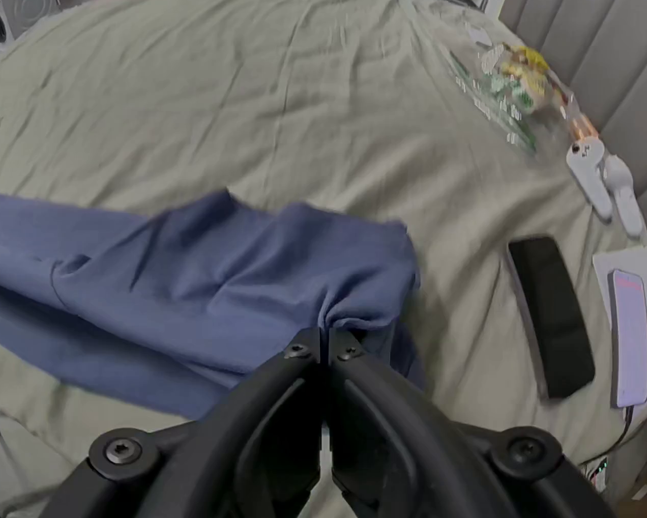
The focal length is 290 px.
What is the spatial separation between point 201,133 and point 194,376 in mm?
237

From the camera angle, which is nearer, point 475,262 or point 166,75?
point 475,262

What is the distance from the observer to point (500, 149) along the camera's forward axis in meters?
0.302

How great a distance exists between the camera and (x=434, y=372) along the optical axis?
0.637 feet

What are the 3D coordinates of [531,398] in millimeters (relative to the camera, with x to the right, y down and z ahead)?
(169, 125, 185)

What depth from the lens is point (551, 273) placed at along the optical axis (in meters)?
0.228

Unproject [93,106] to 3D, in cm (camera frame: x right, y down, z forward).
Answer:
(-32.4, -19.4, 27.7)

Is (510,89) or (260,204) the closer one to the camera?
(260,204)

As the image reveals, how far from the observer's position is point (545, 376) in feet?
0.620

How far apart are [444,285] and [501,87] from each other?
34.3 centimetres

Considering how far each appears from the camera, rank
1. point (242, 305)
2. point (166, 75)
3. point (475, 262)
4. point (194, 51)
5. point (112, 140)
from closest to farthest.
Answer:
point (242, 305) → point (475, 262) → point (112, 140) → point (166, 75) → point (194, 51)

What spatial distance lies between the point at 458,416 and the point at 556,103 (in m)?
0.473

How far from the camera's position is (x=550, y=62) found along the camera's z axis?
17.47 inches

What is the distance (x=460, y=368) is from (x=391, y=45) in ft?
1.623

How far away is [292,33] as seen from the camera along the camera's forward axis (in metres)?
0.388

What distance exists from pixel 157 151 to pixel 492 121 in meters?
0.427

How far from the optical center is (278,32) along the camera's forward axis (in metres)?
0.389

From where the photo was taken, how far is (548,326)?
0.677 ft

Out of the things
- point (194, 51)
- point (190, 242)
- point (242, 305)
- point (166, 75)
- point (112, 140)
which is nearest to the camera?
point (242, 305)

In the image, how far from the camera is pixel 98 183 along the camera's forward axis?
0.230 metres

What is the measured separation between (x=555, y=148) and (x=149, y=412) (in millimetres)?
564

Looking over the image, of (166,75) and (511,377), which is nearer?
(511,377)

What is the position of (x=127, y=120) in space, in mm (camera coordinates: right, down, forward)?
(-241, -157, 270)
